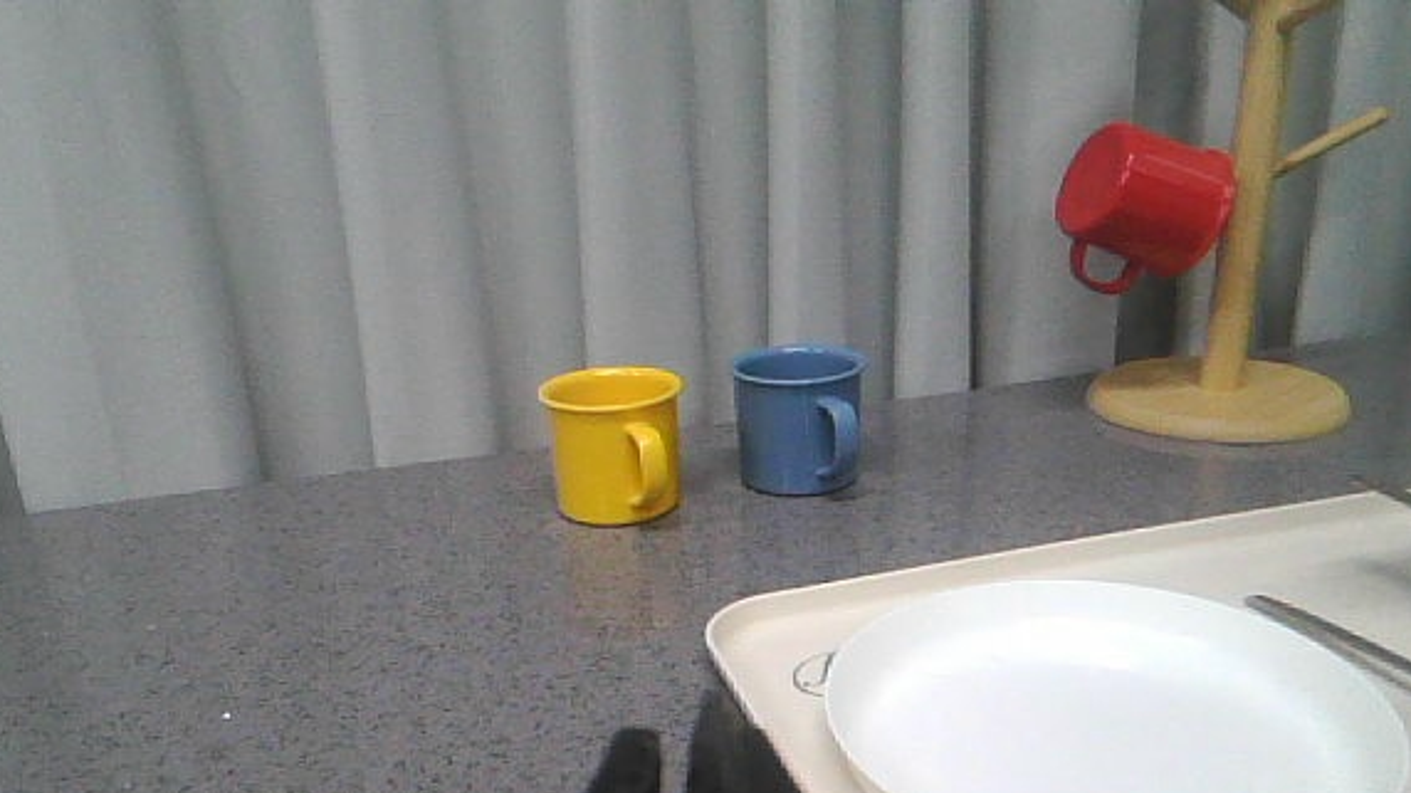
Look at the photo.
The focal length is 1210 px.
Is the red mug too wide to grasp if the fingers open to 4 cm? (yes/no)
yes
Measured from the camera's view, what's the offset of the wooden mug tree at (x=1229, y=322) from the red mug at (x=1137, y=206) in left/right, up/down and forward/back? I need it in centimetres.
right 8.1 cm, then down 5.2 cm, then forward 7.1 cm
